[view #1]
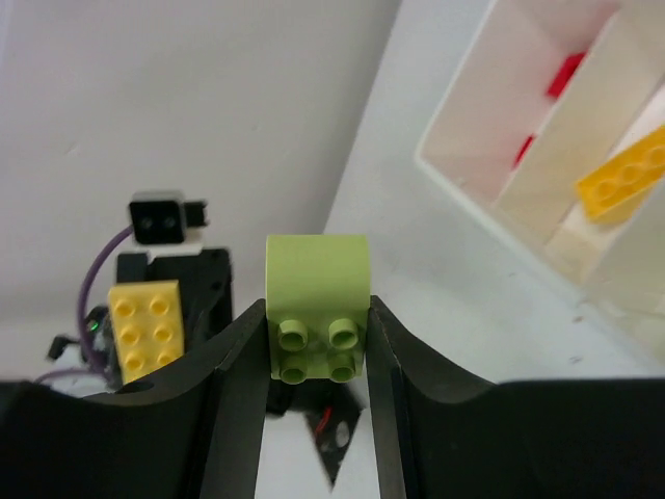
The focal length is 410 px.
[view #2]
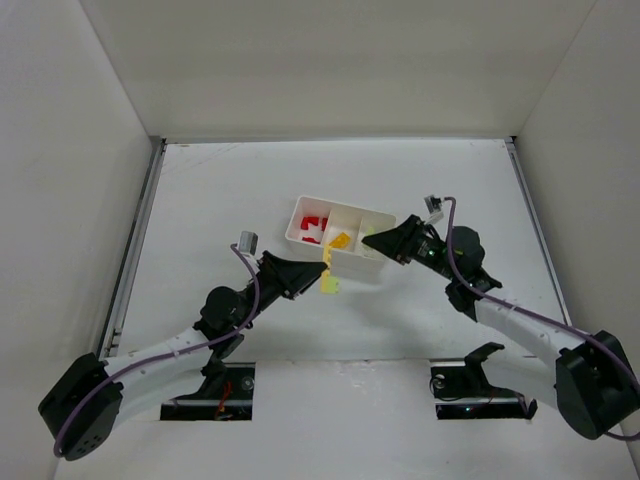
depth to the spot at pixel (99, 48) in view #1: 63.9 cm
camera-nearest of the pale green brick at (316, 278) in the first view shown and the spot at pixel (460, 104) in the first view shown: the pale green brick at (316, 278) in the first view shown
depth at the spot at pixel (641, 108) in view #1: 26.1 cm
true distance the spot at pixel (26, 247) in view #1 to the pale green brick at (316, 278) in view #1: 75.8 cm
